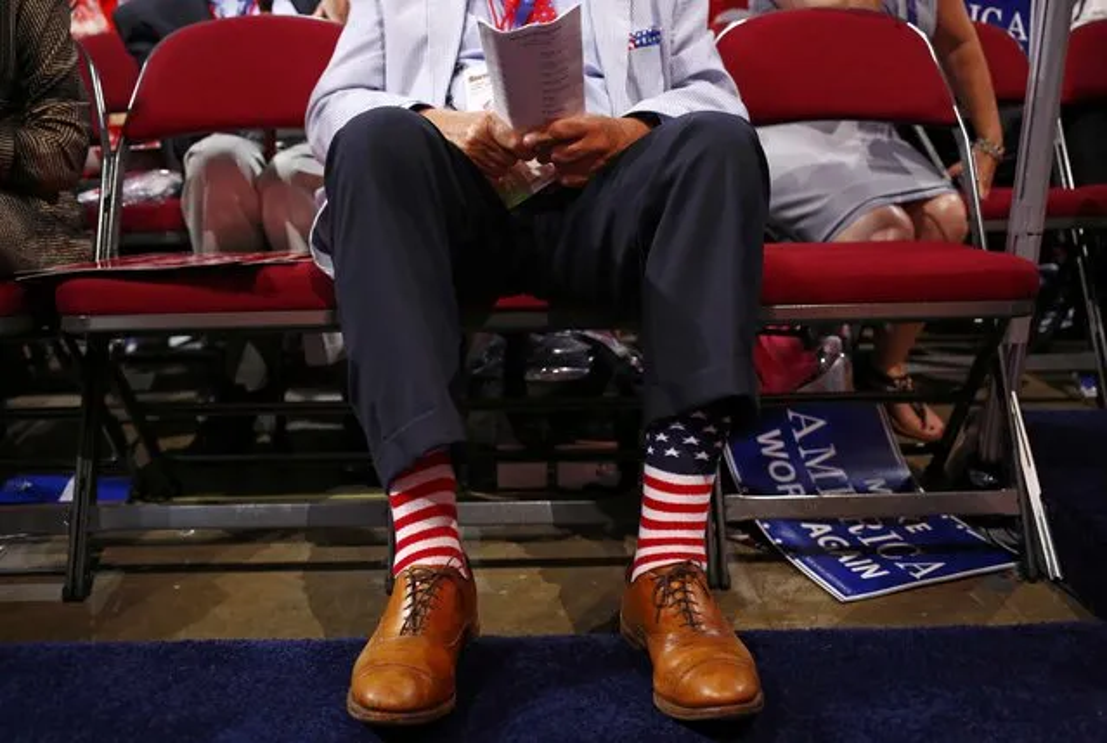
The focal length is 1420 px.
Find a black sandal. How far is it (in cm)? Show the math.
Position in the image: (896, 387)
Edges: (860, 362), (936, 440)
Apparent span = sqrt((936 - 860)^2 + (440 - 362)^2) = 109 px
Physical span ≈ 19.5 cm
Distance from the camera = focal length * physical span / apparent span = 1420 * 19.5 / 109 = 254.0 cm
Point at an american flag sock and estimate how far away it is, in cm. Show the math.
Position in the image: (678, 491)
Edges: (660, 567), (697, 411)
Apparent span = sqrt((697 - 660)^2 + (567 - 411)^2) = 160 px
Physical span ≈ 17.7 cm
Distance from the camera = focal length * physical span / apparent span = 1420 * 17.7 / 160 = 157.1 cm
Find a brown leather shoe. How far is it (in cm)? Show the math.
Position in the image: (690, 646)
Edges: (645, 574), (733, 716)
Apparent span = sqrt((733 - 645)^2 + (716 - 574)^2) = 167 px
Physical span ≈ 17.5 cm
Distance from the camera = focal length * physical span / apparent span = 1420 * 17.5 / 167 = 148.8 cm
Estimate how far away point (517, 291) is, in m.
1.764
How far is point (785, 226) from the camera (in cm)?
223.7
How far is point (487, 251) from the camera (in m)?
1.683
